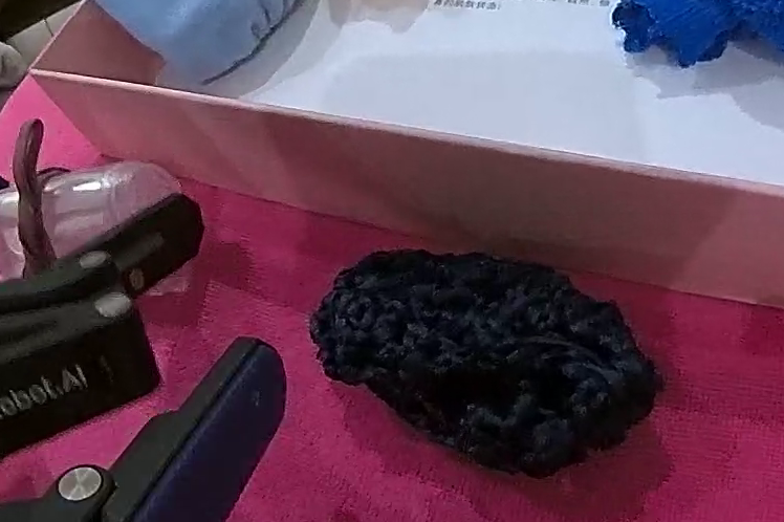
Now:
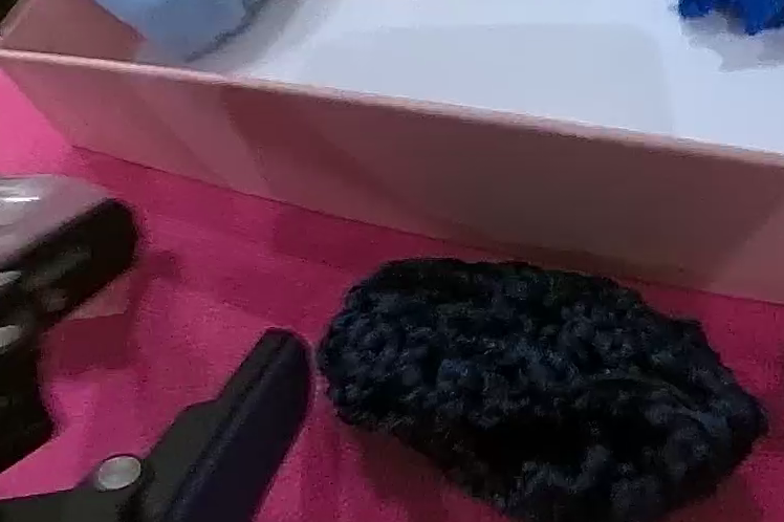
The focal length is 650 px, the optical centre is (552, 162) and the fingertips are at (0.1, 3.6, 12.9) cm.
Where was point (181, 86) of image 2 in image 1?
[201, 108]
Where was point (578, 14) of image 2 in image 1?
[539, 48]
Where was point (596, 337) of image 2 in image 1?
[528, 310]
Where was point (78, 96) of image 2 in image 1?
[108, 113]
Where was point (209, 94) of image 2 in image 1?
[225, 115]
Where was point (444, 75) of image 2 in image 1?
[425, 102]
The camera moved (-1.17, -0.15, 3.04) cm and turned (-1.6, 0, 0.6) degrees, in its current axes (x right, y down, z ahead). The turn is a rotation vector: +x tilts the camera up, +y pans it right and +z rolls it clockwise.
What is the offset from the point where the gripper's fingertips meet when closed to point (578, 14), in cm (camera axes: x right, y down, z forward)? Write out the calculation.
In image 1: (539, 48)
Lens distortion: small
Corrected for the turn = (539, 48) rotated by (1.6, 0, -0.6) degrees = (538, 29)
Shift in x = 538 − 578 = -40 px
Pixels from centre = 538 − 552 = -14 px
Depth = (focal length × move right − pixels from centre × move ahead) ÷ shift = (650 × (-1.17) − (-14) × 3.04) ÷ (-40) = (-760.5 − (-42.56)) ÷ (-40) = -717.94 ÷ (-40) = 17.9 cm
Right of the camera = (x − centre x) × depth ÷ focal length = (578 − 552) × 17.9 ÷ 650 = 0.7 cm
Down from the camera = (y − centre y) × depth ÷ focal length = (14 − 162) × 17.9 ÷ 650 = -4.1 cm
From the fingertips = (right, down, depth) − fingertips = (0.7, -4.1, 17.9) − (0.1, 3.6, 12.9) = (0.6, -7.7, 5.0) cm
Is that point where the fingertips would close? no
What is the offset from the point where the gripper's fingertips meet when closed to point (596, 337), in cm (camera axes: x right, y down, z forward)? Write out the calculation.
In image 1: (528, 310)
Lens distortion: small
Corrected for the turn = (528, 310) rotated by (1.6, 0, -0.6) degrees = (530, 291)
Shift in x = 530 − 596 = -66 px
Pixels from centre = 530 − 552 = -22 px
Depth = (focal length × move right − pixels from centre × move ahead) ÷ shift = (650 × (-1.17) − (-22) × 3.04) ÷ (-66) = (-760.5 − (-66.88)) ÷ (-66) = -693.62 ÷ (-66) = 10.5 cm
Right of the camera = (x − centre x) × depth ÷ focal length = (596 − 552) × 10.5 ÷ 650 = 0.7 cm
Down from the camera = (y − centre y) × depth ÷ focal length = (337 − 162) × 10.5 ÷ 650 = 2.8 cm
From the fingertips = (right, down, depth) − fingertips = (0.7, 2.8, 10.5) − (0.1, 3.6, 12.9) = (0.6, -0.8, -2.4) cm
Is that point where the fingertips would close? maybe
